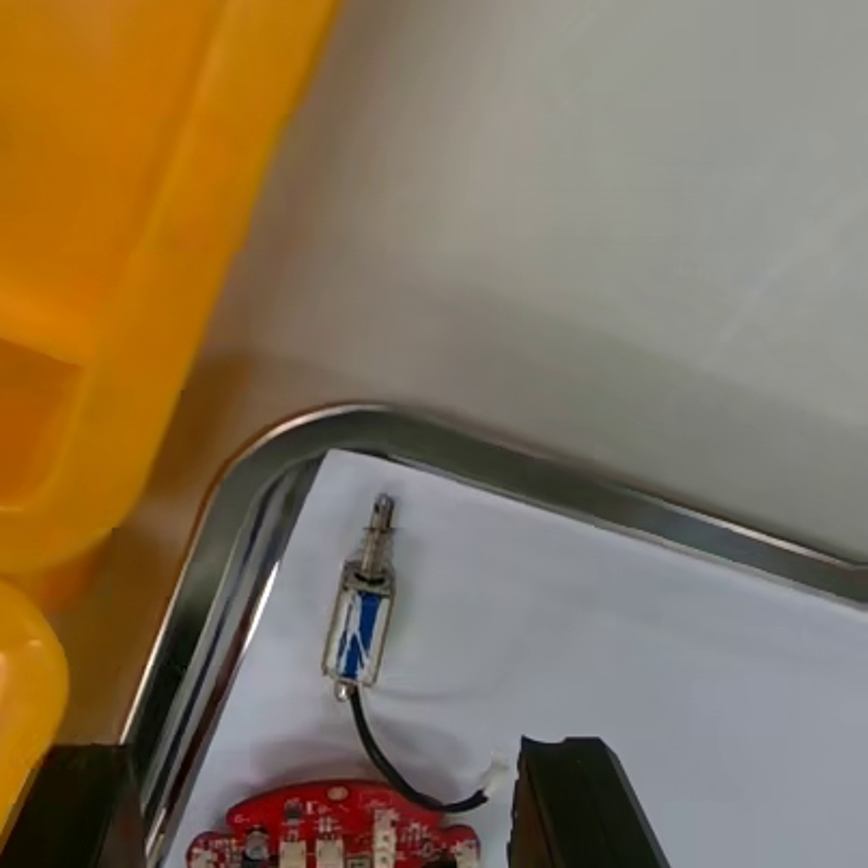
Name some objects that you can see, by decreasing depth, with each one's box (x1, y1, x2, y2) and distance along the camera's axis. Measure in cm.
thin wire cable: [349, 687, 489, 814]; 24.9 cm
small metal solenoid: [323, 493, 394, 700]; 23.0 cm

